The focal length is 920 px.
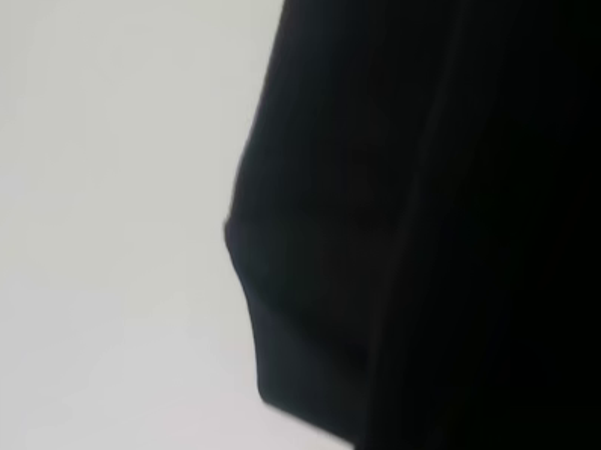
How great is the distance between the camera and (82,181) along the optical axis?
291 mm

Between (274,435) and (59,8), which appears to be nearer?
(274,435)

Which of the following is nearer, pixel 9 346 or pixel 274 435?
pixel 274 435

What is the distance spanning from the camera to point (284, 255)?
234 mm

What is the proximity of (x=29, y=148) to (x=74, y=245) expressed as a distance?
3.8 centimetres

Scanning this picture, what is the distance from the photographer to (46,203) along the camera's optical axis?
0.302 m

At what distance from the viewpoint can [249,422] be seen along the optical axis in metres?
0.249

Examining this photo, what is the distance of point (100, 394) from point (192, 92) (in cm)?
9.9

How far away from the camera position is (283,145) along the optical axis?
0.233m

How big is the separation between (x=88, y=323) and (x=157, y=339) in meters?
0.031

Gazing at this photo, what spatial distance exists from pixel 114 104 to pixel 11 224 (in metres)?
0.062

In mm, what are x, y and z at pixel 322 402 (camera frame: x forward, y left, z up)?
(233, -6, -45)

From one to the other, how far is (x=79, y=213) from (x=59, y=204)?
0.40 inches

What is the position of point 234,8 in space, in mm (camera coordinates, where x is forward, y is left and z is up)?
(251, 18, 58)

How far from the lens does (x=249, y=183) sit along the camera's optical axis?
238mm

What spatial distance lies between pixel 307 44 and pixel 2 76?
0.132 meters

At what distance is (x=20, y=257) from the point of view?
1.015ft

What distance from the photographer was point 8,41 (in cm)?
31.2

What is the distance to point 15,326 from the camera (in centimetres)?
31.1

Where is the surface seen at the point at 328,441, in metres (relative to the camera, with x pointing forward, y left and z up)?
(0.232, -0.007, -0.055)
